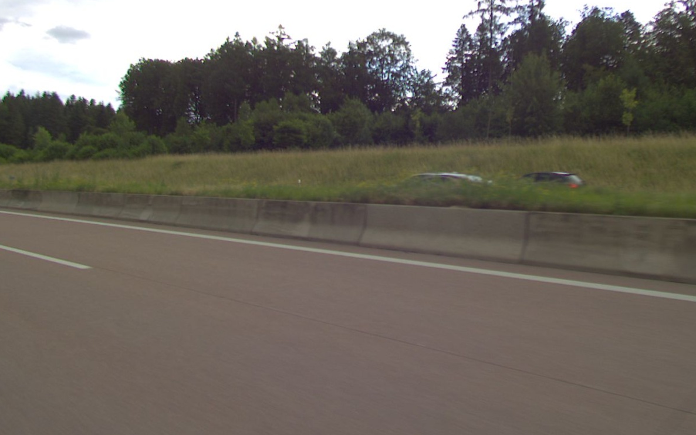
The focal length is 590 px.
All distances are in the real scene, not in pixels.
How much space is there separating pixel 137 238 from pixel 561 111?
168ft

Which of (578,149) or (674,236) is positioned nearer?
(674,236)

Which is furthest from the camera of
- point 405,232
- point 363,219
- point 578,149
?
point 578,149

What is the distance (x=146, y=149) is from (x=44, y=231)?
63269 millimetres

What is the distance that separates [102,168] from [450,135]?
1833 inches

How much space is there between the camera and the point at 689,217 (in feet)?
25.6

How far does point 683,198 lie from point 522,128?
50687 millimetres

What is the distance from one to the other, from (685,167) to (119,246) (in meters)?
28.3

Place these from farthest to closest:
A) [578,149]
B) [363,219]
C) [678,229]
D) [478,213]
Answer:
[578,149]
[363,219]
[478,213]
[678,229]

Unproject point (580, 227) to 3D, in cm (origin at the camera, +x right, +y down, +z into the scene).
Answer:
(348, 15, 866)

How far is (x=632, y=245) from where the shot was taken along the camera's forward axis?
813 cm

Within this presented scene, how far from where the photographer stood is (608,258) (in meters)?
8.27

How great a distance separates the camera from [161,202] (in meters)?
17.3

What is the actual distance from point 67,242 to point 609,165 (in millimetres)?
28931

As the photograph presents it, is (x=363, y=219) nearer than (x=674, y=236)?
No

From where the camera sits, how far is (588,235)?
28.2 feet

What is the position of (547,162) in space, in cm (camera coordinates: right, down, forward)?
(1234, -330, 3562)

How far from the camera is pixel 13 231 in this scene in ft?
52.1

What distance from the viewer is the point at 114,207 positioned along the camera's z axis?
19310 millimetres

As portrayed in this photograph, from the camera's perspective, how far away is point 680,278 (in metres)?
7.52

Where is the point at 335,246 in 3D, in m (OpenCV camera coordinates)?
(-0.23, 0.55, 11.69)

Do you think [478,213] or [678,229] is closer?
[678,229]

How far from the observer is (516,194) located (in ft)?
32.9
